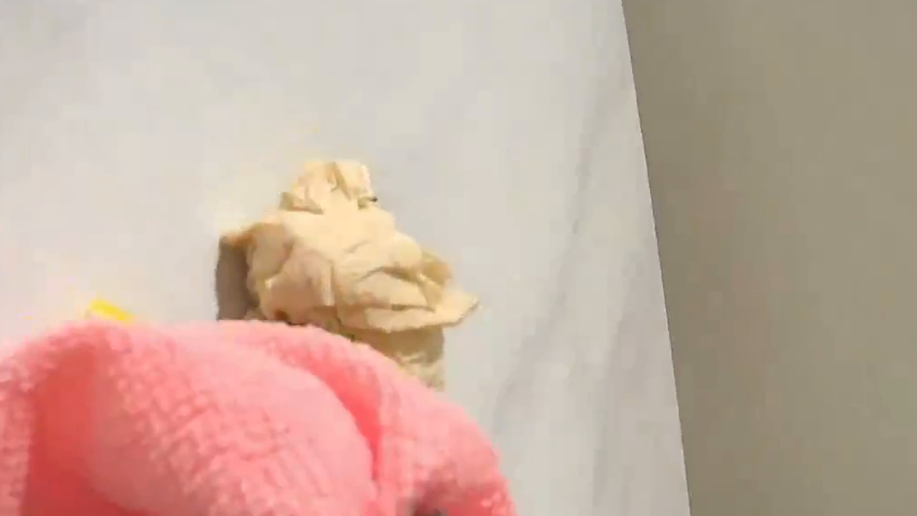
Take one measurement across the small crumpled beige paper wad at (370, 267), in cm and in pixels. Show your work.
Real span ≈ 6.2 cm
Endpoints: (240, 225), (476, 301)
Span in the image = √((476 - 240)² + (301 - 225)²) = 248 px
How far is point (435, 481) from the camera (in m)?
0.114
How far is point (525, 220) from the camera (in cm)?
42.2
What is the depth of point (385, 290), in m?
0.196
